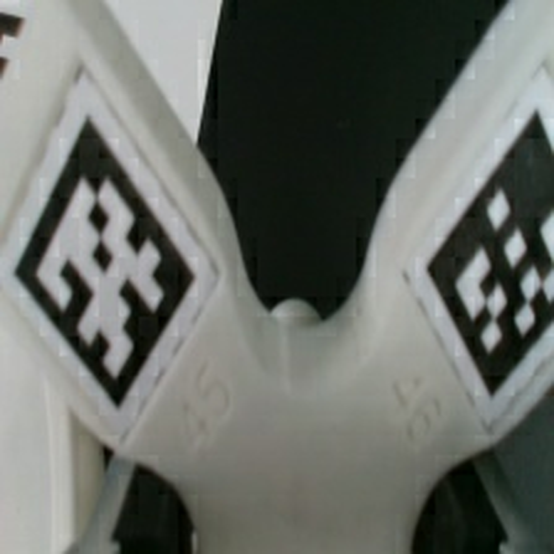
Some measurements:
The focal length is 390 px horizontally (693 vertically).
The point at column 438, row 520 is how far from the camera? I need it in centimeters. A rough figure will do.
around 7 cm
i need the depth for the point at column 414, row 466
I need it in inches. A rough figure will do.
around 3 in
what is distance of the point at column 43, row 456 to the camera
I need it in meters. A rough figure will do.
around 0.13 m
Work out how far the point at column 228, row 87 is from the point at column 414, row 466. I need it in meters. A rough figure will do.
around 0.11 m
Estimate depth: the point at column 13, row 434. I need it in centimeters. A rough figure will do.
around 13 cm
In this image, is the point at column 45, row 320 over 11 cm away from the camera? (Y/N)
N
